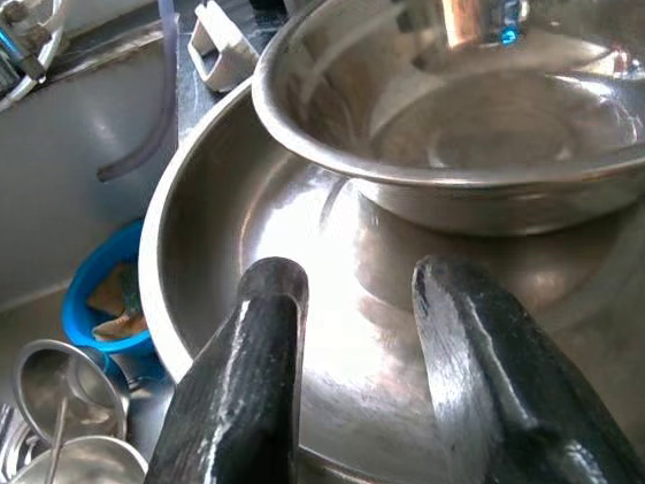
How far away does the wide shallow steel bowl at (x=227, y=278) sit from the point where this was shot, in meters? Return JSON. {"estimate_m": 0.151}
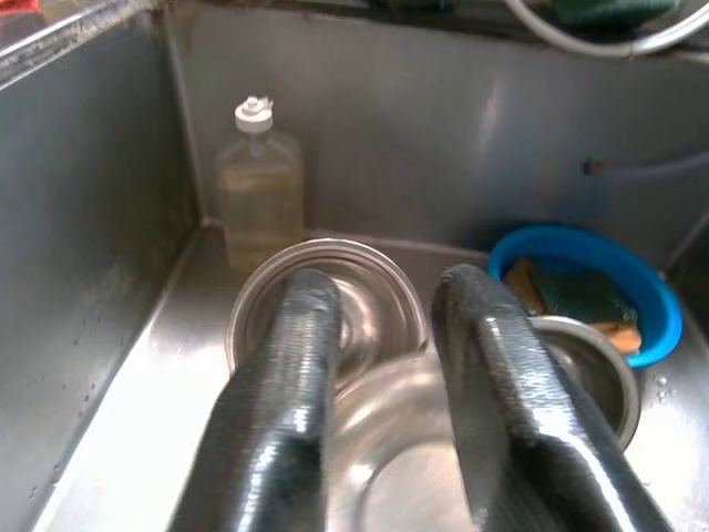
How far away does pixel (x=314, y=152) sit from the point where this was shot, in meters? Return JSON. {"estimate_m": 0.403}
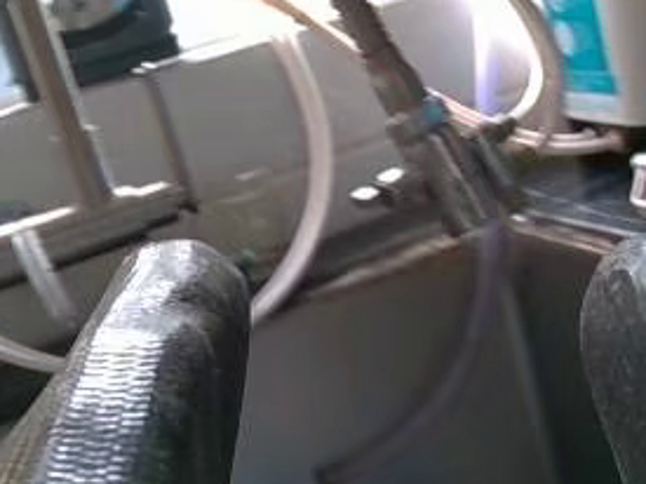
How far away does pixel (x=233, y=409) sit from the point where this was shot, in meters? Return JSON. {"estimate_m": 0.095}
